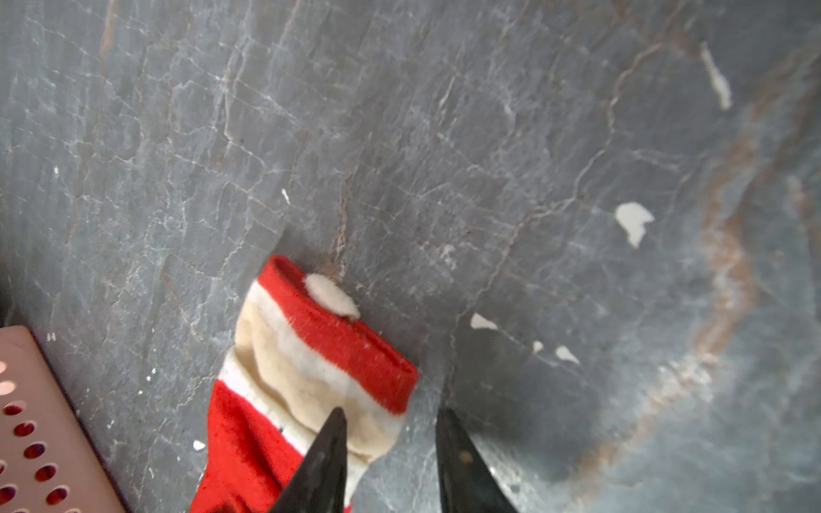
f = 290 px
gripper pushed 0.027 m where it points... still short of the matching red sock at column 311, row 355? No
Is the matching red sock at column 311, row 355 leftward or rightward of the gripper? Left
